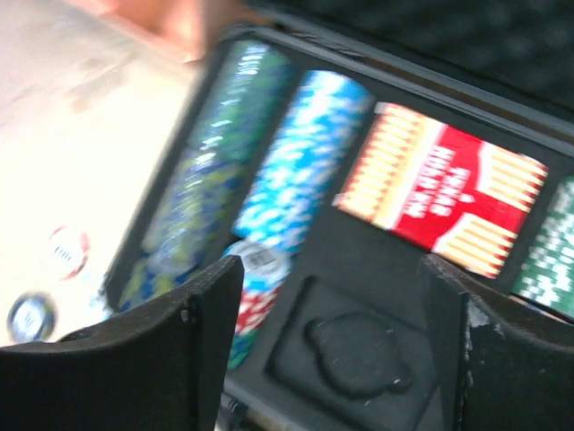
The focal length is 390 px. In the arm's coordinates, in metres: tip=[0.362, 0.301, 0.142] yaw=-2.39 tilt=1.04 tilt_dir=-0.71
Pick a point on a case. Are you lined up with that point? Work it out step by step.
Case: at (569, 80)
Spot straight below the gripper: (355, 265)
Gap right in the image ≈ 0.116 m
Gap up in the image ≈ 0.097 m
Image right, in the arm's axes = (cos(yaw), sin(yaw)) = (cos(-2.39), sin(-2.39)) = (-0.731, -0.683)
Image up, in the arm's axes = (-sin(yaw), cos(yaw)) = (0.683, -0.731)
Move = gap right · image right + gap up · image up = 0.116 · (-0.731, -0.683) + 0.097 · (0.683, -0.731) = (-0.019, -0.150) m
Target = tip + move = (0.362, 0.301) + (-0.019, -0.150) = (0.343, 0.151) m
Distance to move = √((-0.019)² + (-0.150)²) = 0.151 m
Lined up (within 0.02 m)? 0.151 ≥ 0.02, so no
